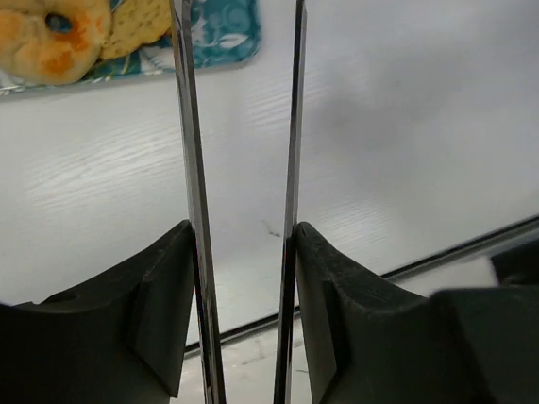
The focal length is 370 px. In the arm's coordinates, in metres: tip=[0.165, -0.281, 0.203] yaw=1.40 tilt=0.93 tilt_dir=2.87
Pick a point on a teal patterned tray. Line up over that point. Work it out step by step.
Teal patterned tray: at (226, 28)
Going straight down, the gripper lands at: (228, 212)
Gap right in the image ≈ -0.001 m
Gap up in the image ≈ 0.164 m
Image right, in the arm's axes = (cos(yaw), sin(yaw)) = (cos(1.40), sin(1.40)) = (0.170, 0.985)
Image up, in the arm's axes = (-sin(yaw), cos(yaw)) = (-0.985, 0.170)
Move = gap right * image right + gap up * image up = -0.001 * (0.170, 0.985) + 0.164 * (-0.985, 0.170) = (-0.162, 0.027) m
Goal = tip + move = (0.165, -0.281) + (-0.162, 0.027) = (0.003, -0.254) m
Length of the move = sqrt((-0.162)^2 + 0.027^2) = 0.164 m
Lined up to begin with (within 0.02 m)? 0.164 >= 0.02, so no
